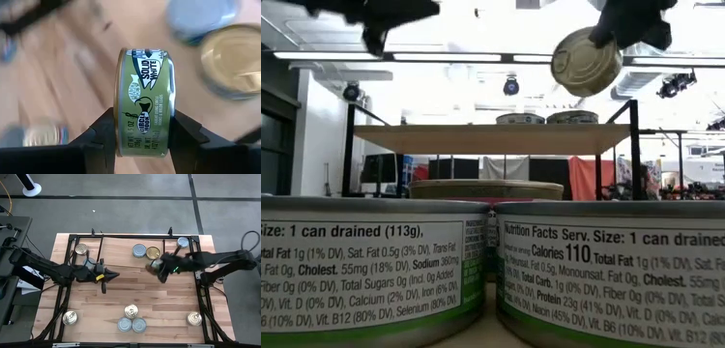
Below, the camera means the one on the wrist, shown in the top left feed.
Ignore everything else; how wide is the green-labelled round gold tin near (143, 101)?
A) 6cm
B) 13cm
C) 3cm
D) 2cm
C
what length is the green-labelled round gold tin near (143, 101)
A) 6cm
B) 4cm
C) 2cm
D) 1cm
A
